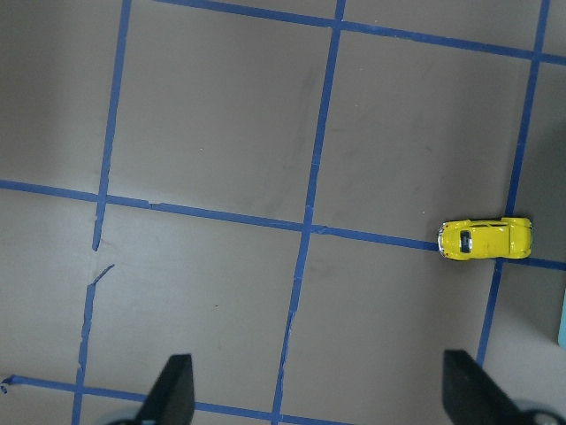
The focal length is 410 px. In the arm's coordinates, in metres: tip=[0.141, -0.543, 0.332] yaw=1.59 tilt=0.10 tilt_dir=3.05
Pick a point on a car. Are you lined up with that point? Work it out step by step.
Car: pixel (466, 239)
Where the gripper would land: (293, 256)
Gap right in the image: about 0.196 m
Gap up in the image: about 0.019 m
Image right, in the arm's axes = (cos(yaw), sin(yaw)) = (cos(1.59), sin(1.59)) = (-0.019, 1.000)
Image up, in the arm's axes = (-sin(yaw), cos(yaw)) = (-1.000, -0.019)
Move = gap right * image right + gap up * image up = 0.196 * (-0.019, 1.000) + 0.019 * (-1.000, -0.019) = (-0.023, 0.196) m
New position = tip + move = (0.141, -0.543) + (-0.023, 0.196) = (0.118, -0.347) m
Distance to move = sqrt((-0.023)^2 + 0.196^2) = 0.197 m
Lined up (within 0.02 m)? 0.197 >= 0.02, so no
